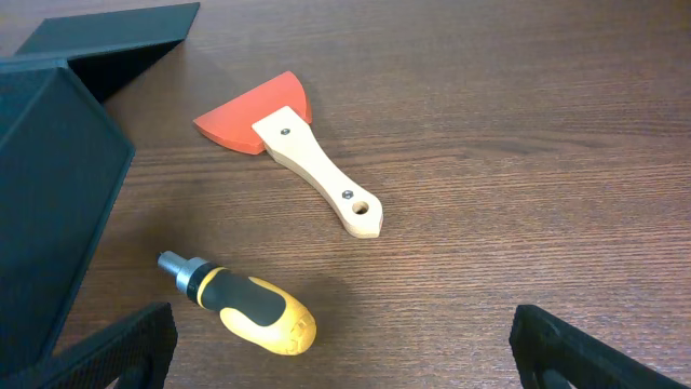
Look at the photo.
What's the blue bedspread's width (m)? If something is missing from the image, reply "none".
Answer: none
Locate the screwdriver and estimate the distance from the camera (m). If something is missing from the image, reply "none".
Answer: (251,303), 0.174 metres
